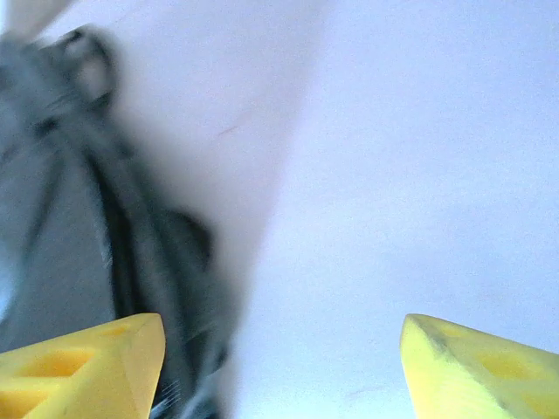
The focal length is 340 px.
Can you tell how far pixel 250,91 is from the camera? 266 mm
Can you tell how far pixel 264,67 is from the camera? 261 mm
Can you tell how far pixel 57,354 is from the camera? 72 mm
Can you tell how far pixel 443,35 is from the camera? 203 mm
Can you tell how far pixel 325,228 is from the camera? 233 mm
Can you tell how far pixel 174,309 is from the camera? 230 mm
